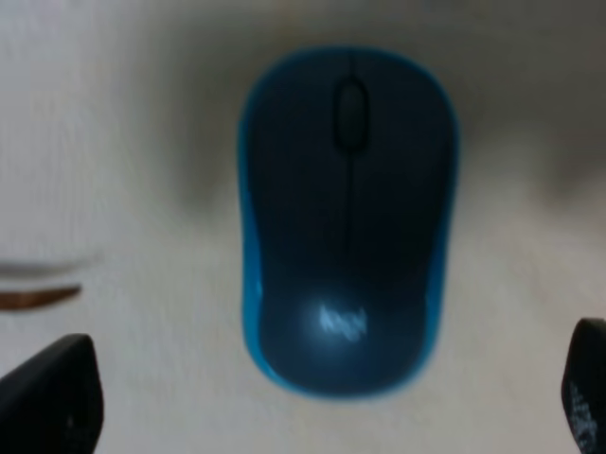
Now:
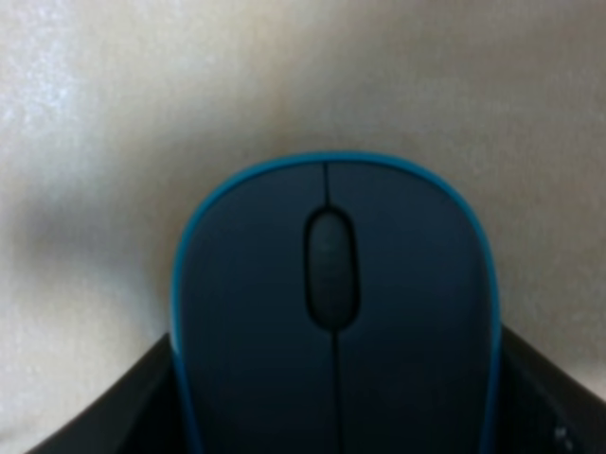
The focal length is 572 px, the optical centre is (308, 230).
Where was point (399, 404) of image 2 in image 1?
on the gripper
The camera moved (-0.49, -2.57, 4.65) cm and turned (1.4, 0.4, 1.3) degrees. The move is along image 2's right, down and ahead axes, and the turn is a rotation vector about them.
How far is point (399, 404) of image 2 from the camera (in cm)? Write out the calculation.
In image 1: it moves with the camera, so can't triangulate
Estimated depth ≈ 9.3 cm
